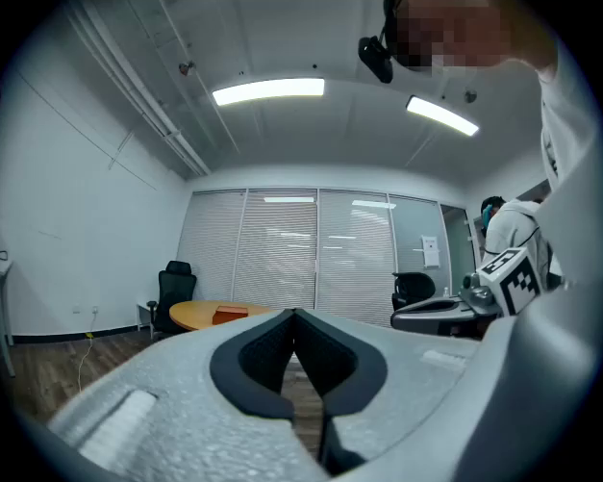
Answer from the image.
**Assess if pixel 376,255 is at a larger distance from the camera than the small box at 231,309. Answer yes or no.**
yes

**If I'm looking through this camera, how far away is pixel 391,243, in metres? Tell me briefly.**
1.96 m from the camera.

**Could you estimate how far pixel 351,155 is from the camera, in metres? Answer in a sentence.**
The depth is 2.32 m.

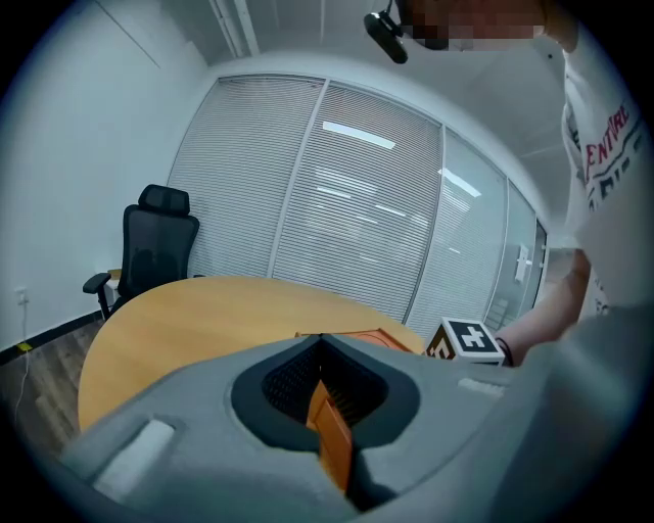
**If I'm looking through this camera, how far away is pixel 460,203, in metres? Tell me briefly.**
1.09 m from the camera.

**Could you estimate how far pixel 354,269 is from the camera, in metres? Answer in a sentence.**
The depth is 1.08 m.

